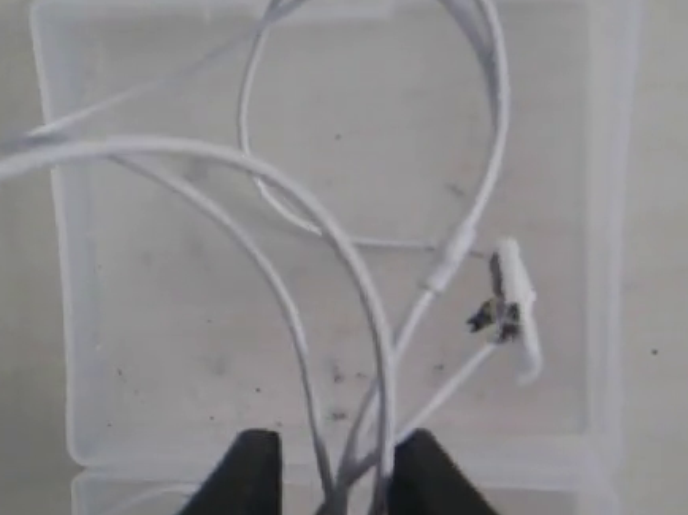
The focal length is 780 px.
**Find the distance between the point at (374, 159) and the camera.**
0.173 m

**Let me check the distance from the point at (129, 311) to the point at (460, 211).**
0.080 m

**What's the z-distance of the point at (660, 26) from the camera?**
0.165 m

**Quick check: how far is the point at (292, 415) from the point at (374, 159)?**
0.062 m

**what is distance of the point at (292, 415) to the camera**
0.181 m

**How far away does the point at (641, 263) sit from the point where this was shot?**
0.171 m

